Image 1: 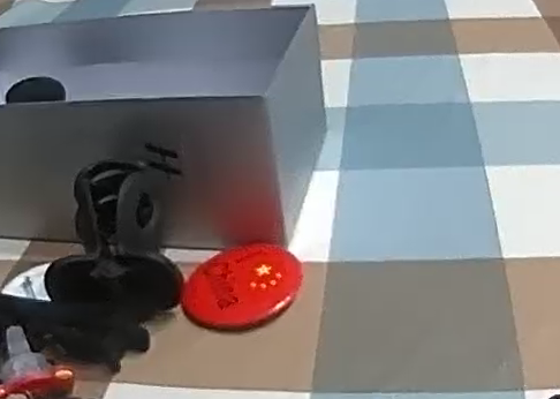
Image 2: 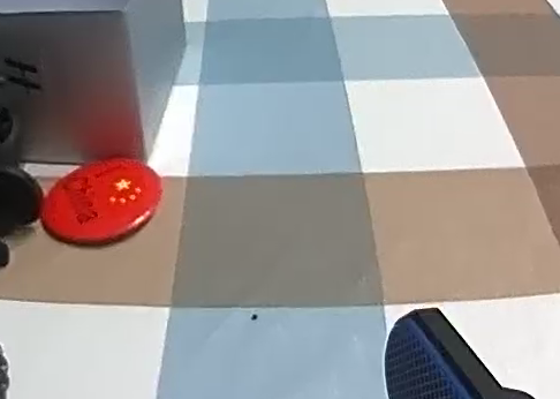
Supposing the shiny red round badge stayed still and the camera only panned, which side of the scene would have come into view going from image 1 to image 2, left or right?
right
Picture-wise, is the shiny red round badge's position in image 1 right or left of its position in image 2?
right
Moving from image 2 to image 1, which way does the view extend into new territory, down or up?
up
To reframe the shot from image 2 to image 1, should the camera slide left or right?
left
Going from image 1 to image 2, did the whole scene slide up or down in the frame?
up
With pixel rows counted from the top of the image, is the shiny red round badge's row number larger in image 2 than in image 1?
no
